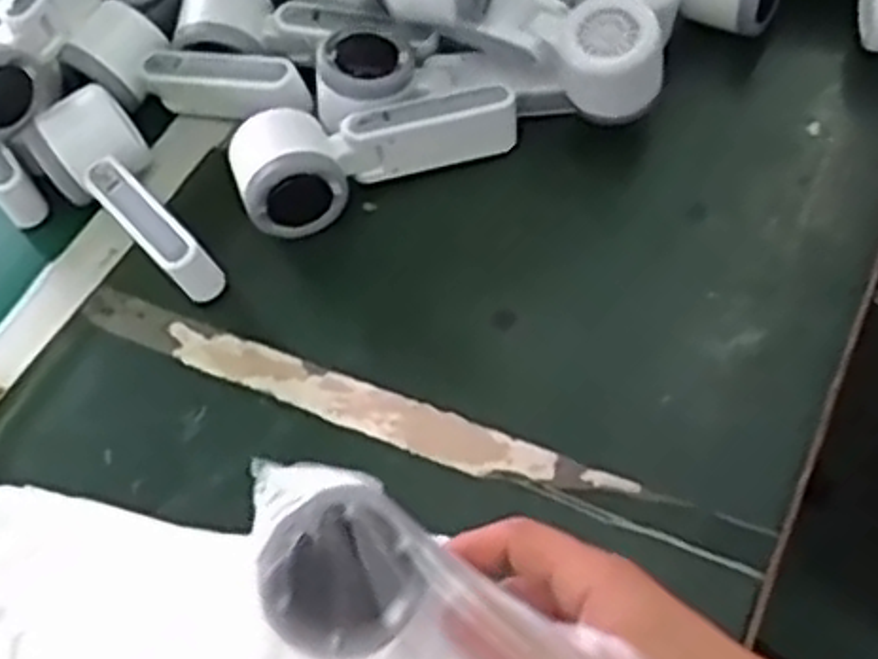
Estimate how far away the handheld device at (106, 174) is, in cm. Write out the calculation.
Endpoints: (50, 107), (218, 298)
Real size ≈ 14.7 cm
Size in pixels = sqrt((218 - 50)^2 + (298 - 107)^2) = 254 px
Focal length ≈ 1080 px
Distance = focal length * real size / size in pixels = 1080 * 14.7 / 254 = 62.5 cm
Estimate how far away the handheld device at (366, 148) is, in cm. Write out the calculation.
Endpoints: (232, 174), (516, 141)
Real size ≈ 17.0 cm
Size in pixels = sqrt((516 - 232)^2 + (174 - 141)^2) = 286 px
Distance = focal length * real size / size in pixels = 1080 * 17.0 / 286 = 64.2 cm
